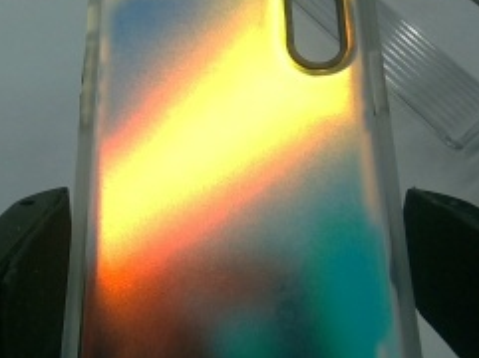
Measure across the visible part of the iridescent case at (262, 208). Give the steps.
True size ≈ 6.6 cm
Opposite edges: (76, 208), (396, 208)
Size in pixels = 396 - 76 = 320 px
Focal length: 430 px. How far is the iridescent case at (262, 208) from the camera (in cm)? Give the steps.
Distance from the camera = focal length * true size / size in pixels = 430 * 6.6 / 320 = 8.9 cm
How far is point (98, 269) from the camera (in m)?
0.086
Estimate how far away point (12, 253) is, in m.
0.071
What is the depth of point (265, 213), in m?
0.086
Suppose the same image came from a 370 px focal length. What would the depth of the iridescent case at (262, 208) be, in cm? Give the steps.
Distance from the camera = focal length * true size / size in pixels = 370 * 6.6 / 320 = 7.6 cm
